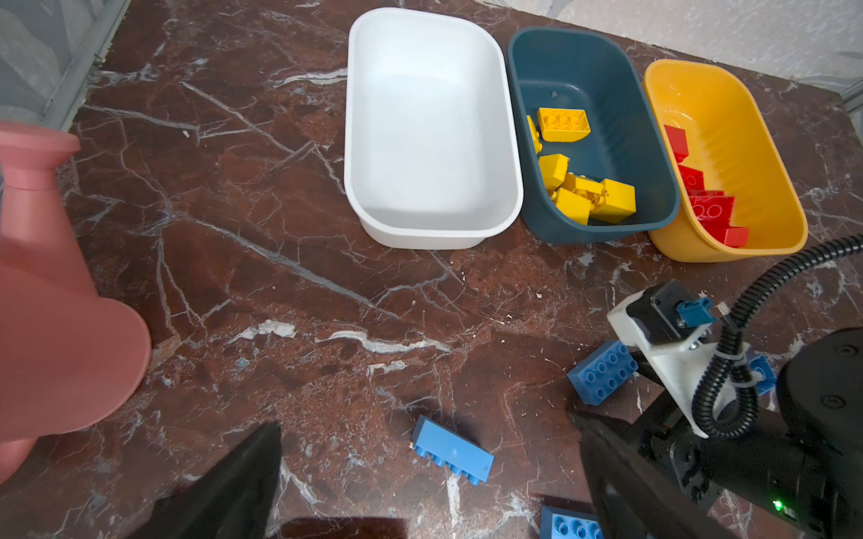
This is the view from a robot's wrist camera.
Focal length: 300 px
Given the yellow brick seen at (616, 206) and the blue brick seen at (469, 461), the object more distant from the gripper's fingertips is the yellow brick.
toward the blue brick seen at (469, 461), the camera-relative depth direction for the yellow lego seen at (564, 126): closer
Moving the yellow lego seen at (564, 126) over to the white tub seen at (433, 173) requires a horizontal shift in the frame to the left.
